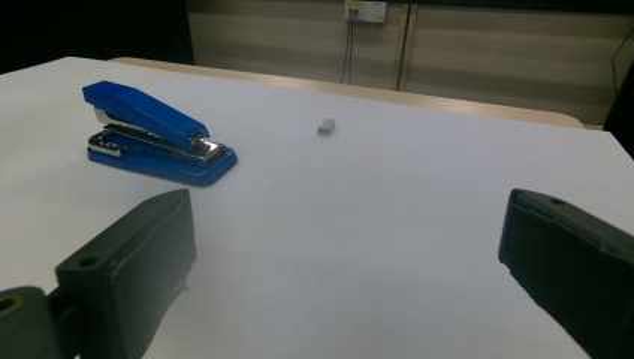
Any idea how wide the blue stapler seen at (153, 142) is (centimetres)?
6.0 cm
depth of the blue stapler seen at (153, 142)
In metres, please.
0.269 m
